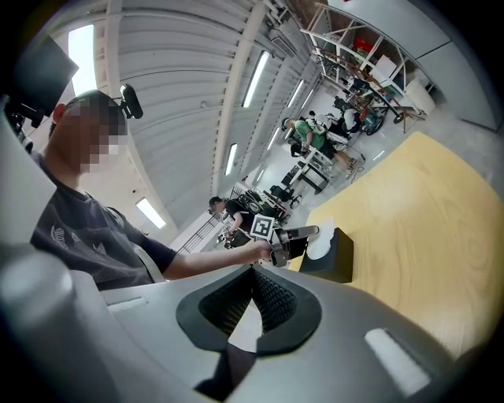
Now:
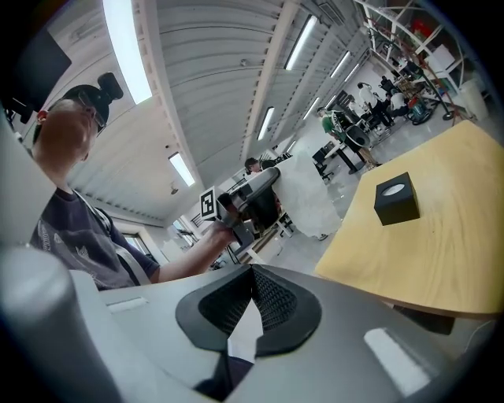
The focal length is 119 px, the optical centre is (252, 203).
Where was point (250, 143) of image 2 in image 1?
[219, 179]
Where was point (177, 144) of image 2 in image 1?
[144, 188]
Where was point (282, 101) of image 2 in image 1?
[244, 136]
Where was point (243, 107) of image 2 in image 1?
[207, 146]
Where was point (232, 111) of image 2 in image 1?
[197, 151]
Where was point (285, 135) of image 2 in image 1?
[253, 166]
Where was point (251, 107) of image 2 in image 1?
[215, 145]
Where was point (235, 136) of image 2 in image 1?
[203, 174]
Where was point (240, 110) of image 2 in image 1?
[205, 150]
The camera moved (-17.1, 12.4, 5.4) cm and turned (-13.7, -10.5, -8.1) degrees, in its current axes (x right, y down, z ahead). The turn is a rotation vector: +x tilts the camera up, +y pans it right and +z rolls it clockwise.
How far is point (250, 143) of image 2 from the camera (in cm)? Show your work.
Same point in image 1: (219, 179)
Lens distortion: small
Corrected for the turn = (219, 179) rotated by (13.7, 10.5, 8.1) degrees = (246, 145)
Parallax in x = 246 - 250 = -4 px, too small to triangulate
Estimated depth ~ 377.6 cm
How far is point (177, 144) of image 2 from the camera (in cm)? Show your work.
Same point in image 1: (144, 188)
Lens distortion: too large to triangulate
Estimated depth ~ 189.5 cm
